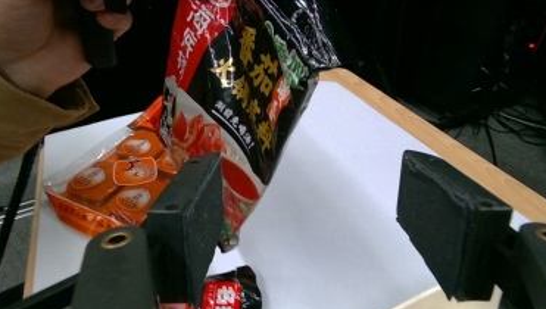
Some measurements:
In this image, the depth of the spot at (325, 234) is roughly 35.7 cm.
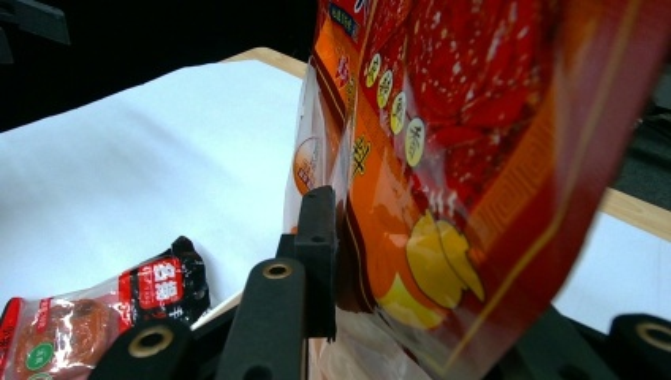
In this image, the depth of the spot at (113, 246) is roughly 32.8 cm.
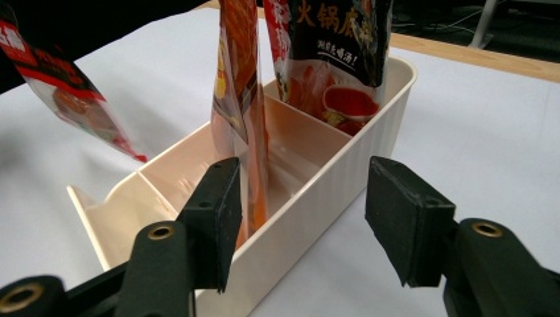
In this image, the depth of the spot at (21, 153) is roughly 37.3 cm.
